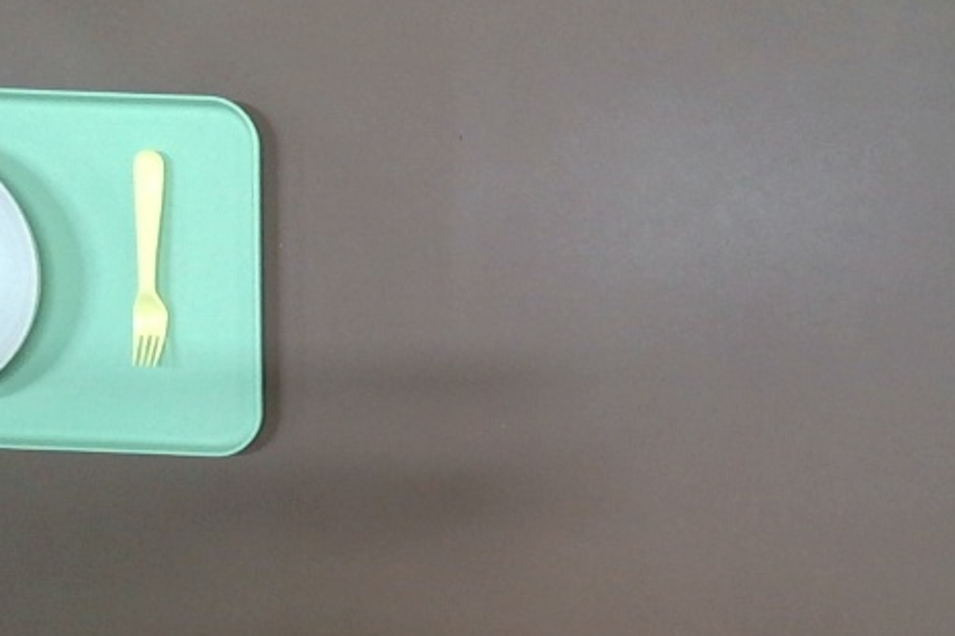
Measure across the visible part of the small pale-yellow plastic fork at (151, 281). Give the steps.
Physical span: about 16.0 cm
Edge pixels: (151, 150), (151, 367)
Span in pixels = 367 - 150 = 217 px
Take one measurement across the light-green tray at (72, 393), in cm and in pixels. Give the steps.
Physical span: about 26.6 cm
Edge pixels: (89, 93), (89, 448)
Span in pixels = 448 - 93 = 355 px
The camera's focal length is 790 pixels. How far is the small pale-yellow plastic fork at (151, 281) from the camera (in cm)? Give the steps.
Depth = focal length * physical span / span in pixels = 790 * 16.0 / 217 = 58.2 cm
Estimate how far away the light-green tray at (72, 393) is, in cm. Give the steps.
Depth = focal length * physical span / span in pixels = 790 * 26.6 / 355 = 59.2 cm
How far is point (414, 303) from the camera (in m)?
0.594
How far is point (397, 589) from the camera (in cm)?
62.1
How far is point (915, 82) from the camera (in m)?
0.571
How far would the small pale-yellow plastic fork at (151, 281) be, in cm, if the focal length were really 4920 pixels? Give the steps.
Depth = focal length * physical span / span in pixels = 4920 * 16.0 / 217 = 362.8 cm
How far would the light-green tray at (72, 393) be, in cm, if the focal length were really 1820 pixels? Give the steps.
Depth = focal length * physical span / span in pixels = 1820 * 26.6 / 355 = 136.4 cm
